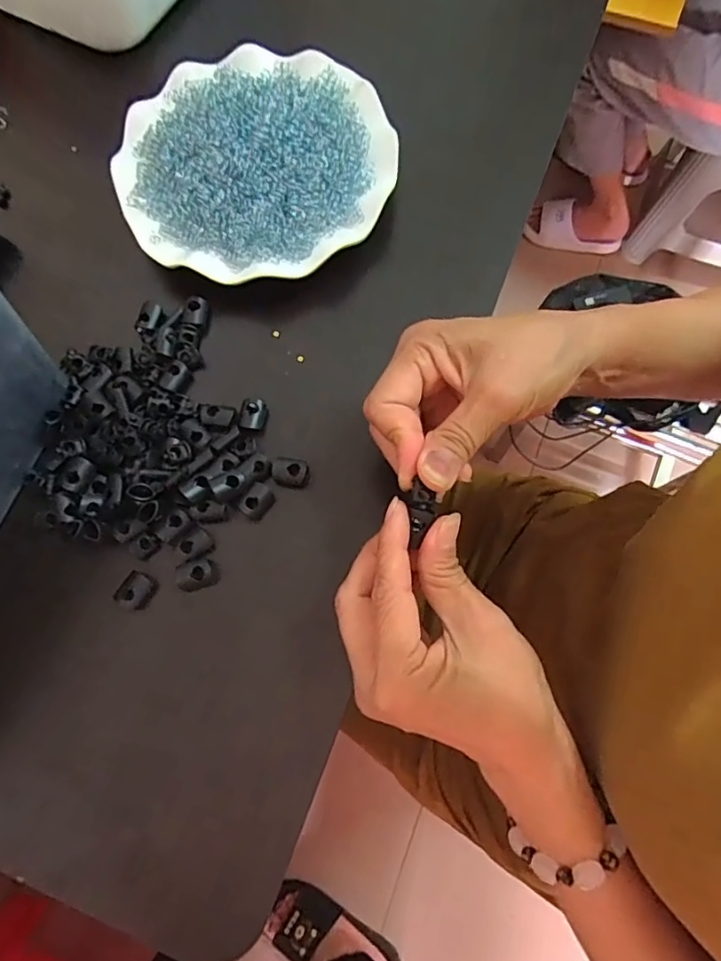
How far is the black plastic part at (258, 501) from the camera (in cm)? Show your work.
Opposite edges: (270, 487), (244, 516)
Actual size ≈ 2.3 cm
Apparent size = sqrt((270 - 244)^2 + (516 - 487)^2) = 39 px
Focal length ≈ 540 px
Distance from the camera = focal length * actual size / apparent size = 540 * 2.3 / 39 = 31.8 cm
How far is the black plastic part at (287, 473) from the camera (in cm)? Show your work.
Opposite edges: (270, 473), (309, 473)
Actual size ≈ 2.4 cm
Apparent size = 309 - 270 = 39 px
Distance from the camera = focal length * actual size / apparent size = 540 * 2.4 / 39 = 33.2 cm
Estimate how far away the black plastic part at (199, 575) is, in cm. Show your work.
Opposite edges: (175, 574), (219, 574)
Actual size ≈ 2.5 cm
Apparent size = 219 - 175 = 44 px
Distance from the camera = focal length * actual size / apparent size = 540 * 2.5 / 44 = 30.7 cm
